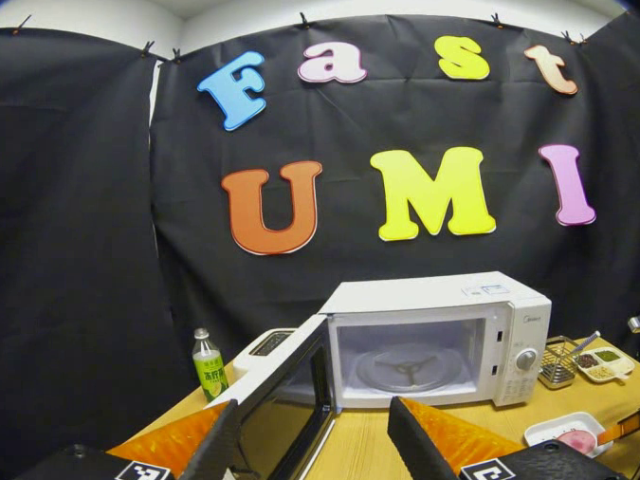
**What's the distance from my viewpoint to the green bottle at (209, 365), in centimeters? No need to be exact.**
51 cm or so.

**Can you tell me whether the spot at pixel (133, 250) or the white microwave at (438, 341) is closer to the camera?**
The white microwave at (438, 341) is closer to the camera.

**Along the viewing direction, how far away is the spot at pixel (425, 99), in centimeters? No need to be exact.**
It's roughly 79 cm from the lens.

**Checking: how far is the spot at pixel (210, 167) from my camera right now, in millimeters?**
Around 865 mm.

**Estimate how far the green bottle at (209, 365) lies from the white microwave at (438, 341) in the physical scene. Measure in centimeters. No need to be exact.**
49 cm

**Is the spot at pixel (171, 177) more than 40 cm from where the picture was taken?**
yes

